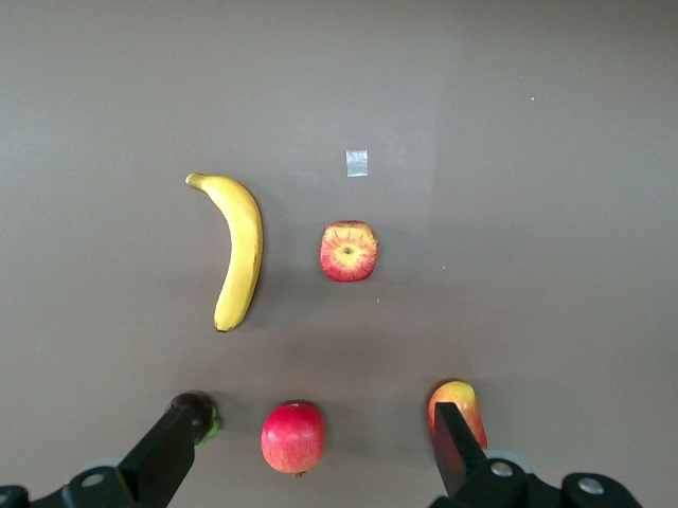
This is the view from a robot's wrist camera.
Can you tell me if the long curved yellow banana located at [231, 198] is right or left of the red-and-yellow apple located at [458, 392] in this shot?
left

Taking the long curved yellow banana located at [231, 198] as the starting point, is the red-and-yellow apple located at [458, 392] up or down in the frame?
down

